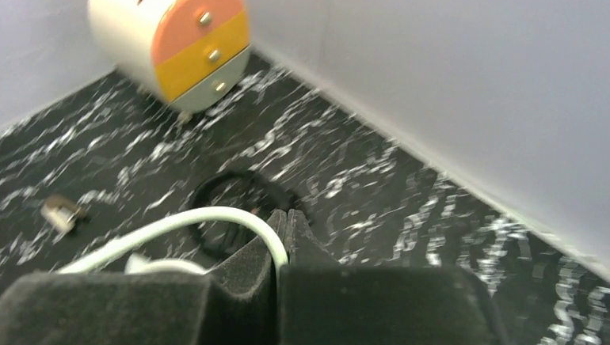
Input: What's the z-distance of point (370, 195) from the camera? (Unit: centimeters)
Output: 65.3 cm
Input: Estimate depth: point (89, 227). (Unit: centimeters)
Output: 57.9 cm
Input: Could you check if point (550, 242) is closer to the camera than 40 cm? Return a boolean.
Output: false
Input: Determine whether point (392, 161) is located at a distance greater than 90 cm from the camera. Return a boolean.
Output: false
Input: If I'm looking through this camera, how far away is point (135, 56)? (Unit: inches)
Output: 22.1 in
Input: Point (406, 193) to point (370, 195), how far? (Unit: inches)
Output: 2.9 in
